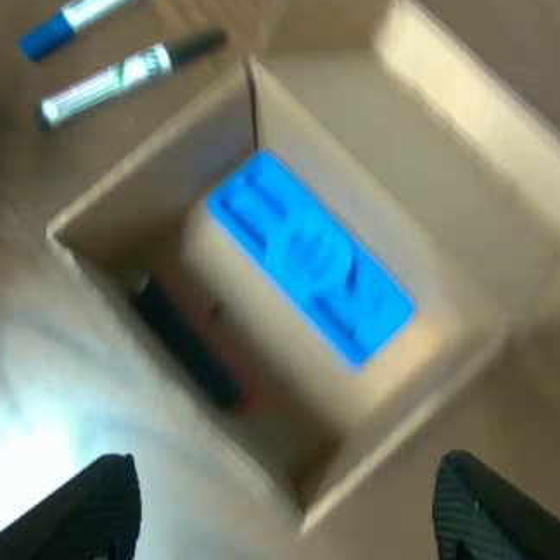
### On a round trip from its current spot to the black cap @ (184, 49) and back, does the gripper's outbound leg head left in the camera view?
yes

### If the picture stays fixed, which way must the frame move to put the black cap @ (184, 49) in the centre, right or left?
left

